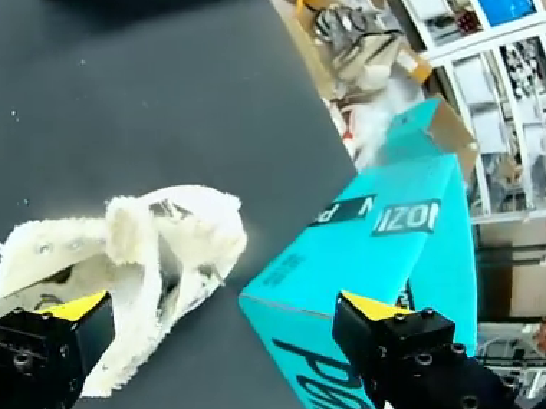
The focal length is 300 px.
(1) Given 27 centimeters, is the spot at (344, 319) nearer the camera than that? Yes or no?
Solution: yes
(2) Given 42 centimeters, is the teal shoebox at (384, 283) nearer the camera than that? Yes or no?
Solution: yes
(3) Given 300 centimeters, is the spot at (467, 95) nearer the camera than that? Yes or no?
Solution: yes
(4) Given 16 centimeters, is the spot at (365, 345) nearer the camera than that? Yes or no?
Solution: yes
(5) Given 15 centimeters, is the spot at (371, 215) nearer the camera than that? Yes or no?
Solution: no
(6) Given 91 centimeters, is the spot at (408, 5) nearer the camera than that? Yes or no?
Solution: no
